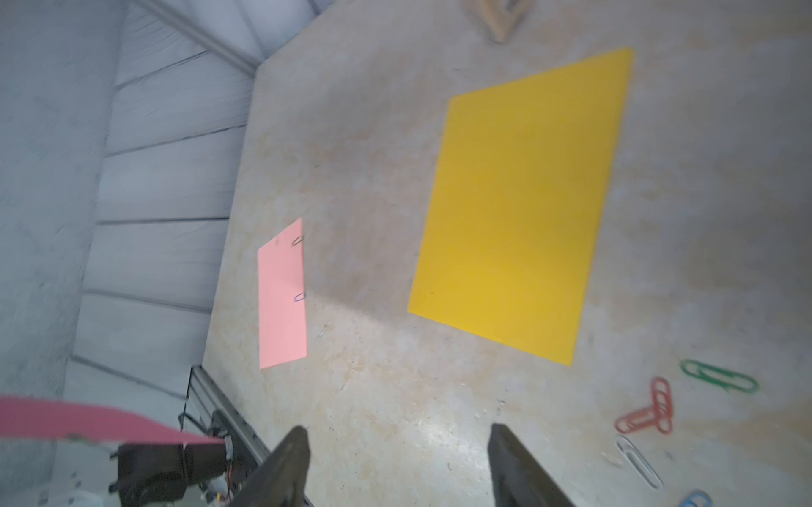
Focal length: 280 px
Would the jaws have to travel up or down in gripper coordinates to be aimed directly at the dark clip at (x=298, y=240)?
Down.
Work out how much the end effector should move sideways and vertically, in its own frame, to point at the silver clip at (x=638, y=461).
0.139m right and 0.081m down.
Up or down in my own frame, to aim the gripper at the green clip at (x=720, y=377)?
Down.
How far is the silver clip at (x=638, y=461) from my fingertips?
0.167m.
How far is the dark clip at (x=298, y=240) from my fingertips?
0.399m.
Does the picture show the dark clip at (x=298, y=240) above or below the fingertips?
Above.
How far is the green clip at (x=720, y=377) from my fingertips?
0.178m.
